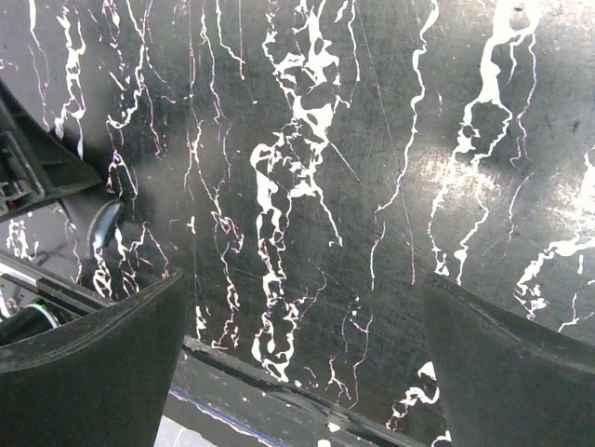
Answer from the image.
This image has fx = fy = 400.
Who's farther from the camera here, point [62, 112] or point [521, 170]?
point [62, 112]
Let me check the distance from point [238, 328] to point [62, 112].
approx. 0.25 m
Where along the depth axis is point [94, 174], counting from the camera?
approx. 0.37 m
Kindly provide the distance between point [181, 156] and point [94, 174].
approx. 0.10 m
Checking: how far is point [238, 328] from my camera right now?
approx. 0.37 m
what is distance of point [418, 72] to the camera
approx. 0.22 m
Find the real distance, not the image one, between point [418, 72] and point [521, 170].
approx. 0.08 m
